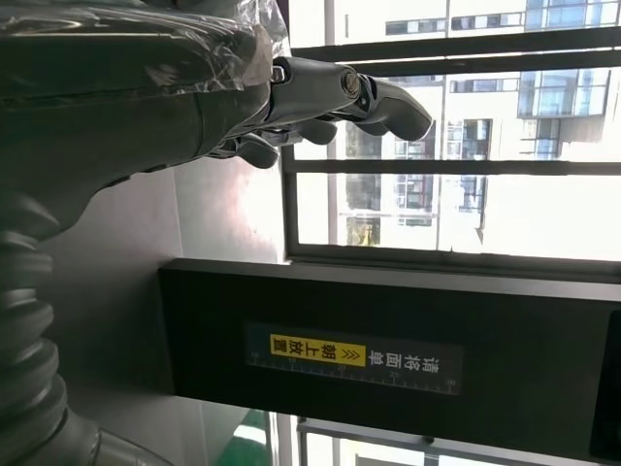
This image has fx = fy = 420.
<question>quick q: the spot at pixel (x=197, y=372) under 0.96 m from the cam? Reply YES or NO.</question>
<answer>YES</answer>
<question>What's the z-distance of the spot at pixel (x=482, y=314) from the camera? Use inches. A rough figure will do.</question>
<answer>13 in, roughly.</answer>
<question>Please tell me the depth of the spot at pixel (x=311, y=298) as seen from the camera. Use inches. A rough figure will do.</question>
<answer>The spot at pixel (x=311, y=298) sits about 15 in away.</answer>
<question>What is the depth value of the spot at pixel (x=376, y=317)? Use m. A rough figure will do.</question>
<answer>0.36 m.</answer>
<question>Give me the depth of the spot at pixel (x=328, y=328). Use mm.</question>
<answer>It's roughly 374 mm from the lens.</answer>
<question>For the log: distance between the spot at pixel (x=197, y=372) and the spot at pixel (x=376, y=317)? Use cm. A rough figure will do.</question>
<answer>My estimate is 20 cm.</answer>
